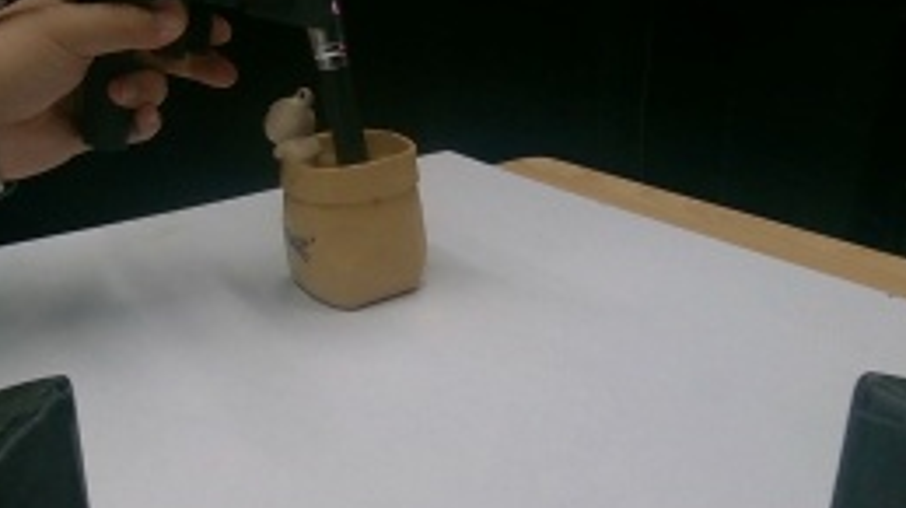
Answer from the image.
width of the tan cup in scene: 7.2 centimetres
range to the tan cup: 38.1 centimetres
